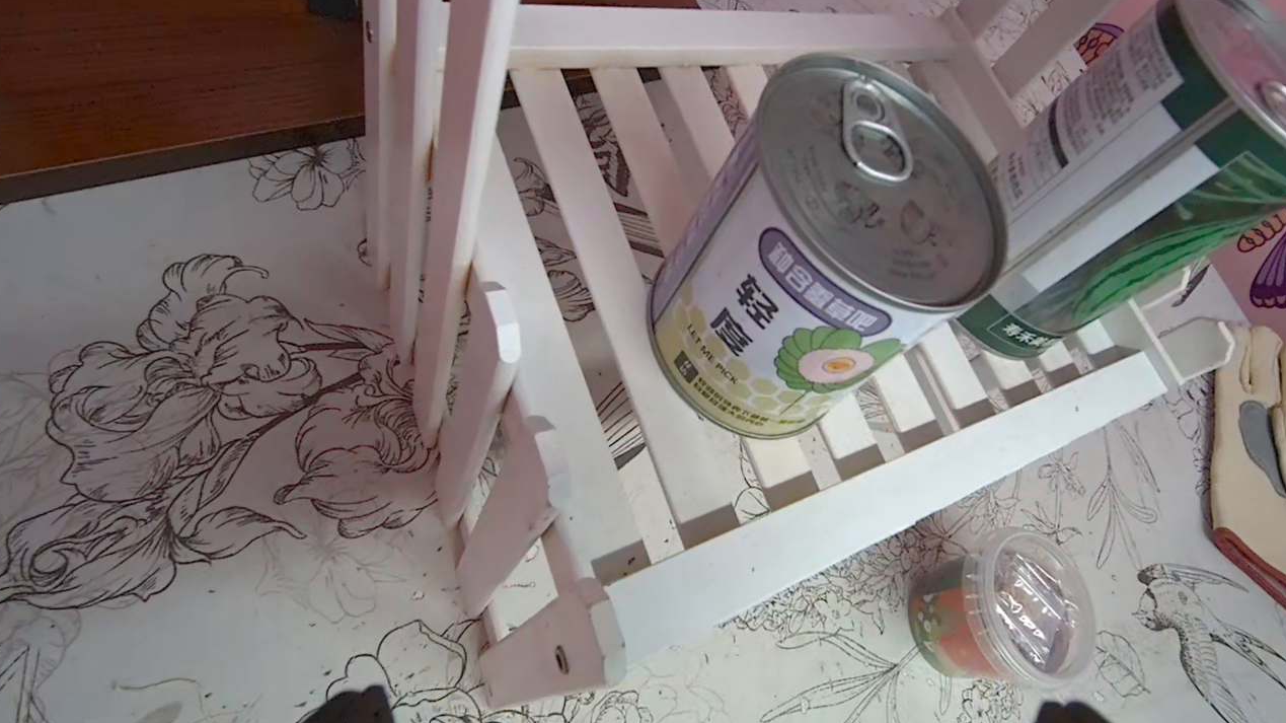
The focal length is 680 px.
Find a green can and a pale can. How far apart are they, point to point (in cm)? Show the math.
Green can: pixel (1209, 95), depth ≈ 19.2 cm
Pale can: pixel (838, 247), depth ≈ 15.7 cm
Gap in the image plane ≈ 12.0 cm
Depth gap = 19.2 − 15.7 = 3.5 cm
Total distance = √(gap in the image plane² + depth gap²) = √(12.0² + 3.5²) = 12.5 cm
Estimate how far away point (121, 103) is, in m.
0.299
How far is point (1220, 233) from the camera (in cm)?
21.7
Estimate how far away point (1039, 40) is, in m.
0.328
